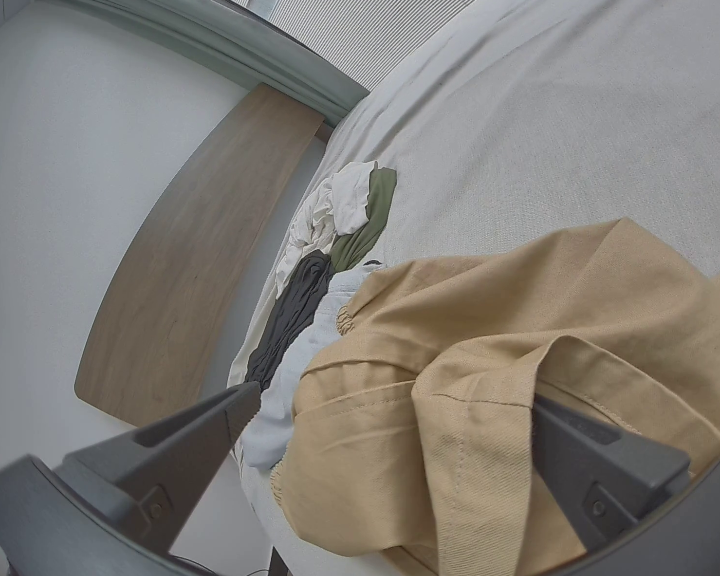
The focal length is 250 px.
the spot at column 159, row 344 / the spot at column 341, row 194 distance (cm) = 72.3
the spot at column 330, row 274–the spot at column 585, row 169 distance (cm) = 34.6
sensor-to-spot at column 585, row 169 distance (cm) = 13.5
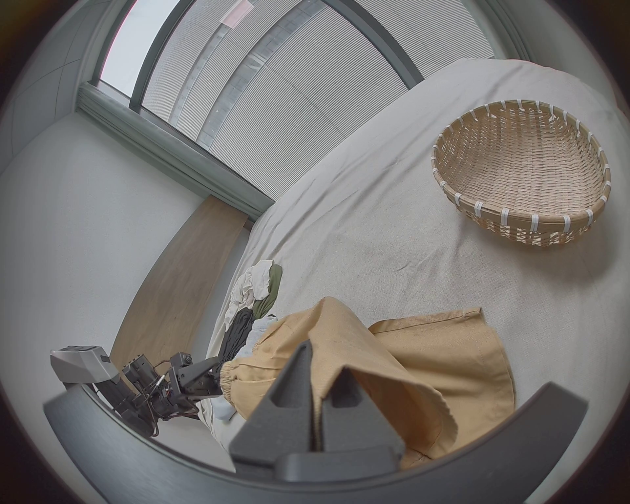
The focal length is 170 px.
the spot at column 464, row 301 / the spot at column 263, row 246 distance (cm) = 84.3
the spot at column 251, row 178–the spot at column 260, row 187 distance (cm) = 10.3
sensor-to-spot at column 212, row 293 distance (cm) = 95.4
